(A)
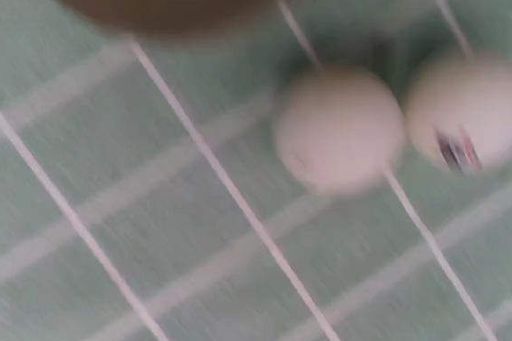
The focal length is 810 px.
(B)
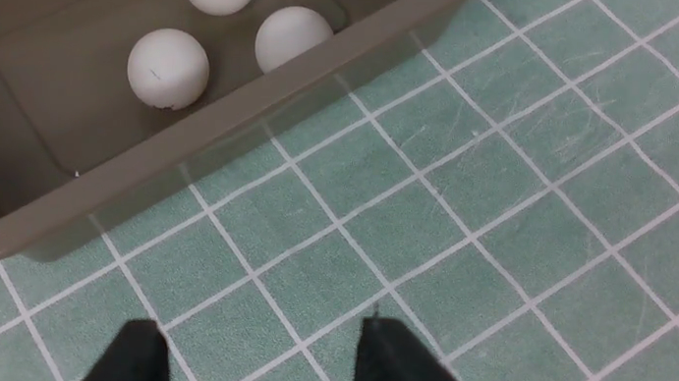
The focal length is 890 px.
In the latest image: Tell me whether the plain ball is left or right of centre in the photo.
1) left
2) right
1
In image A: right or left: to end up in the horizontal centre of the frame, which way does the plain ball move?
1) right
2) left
2
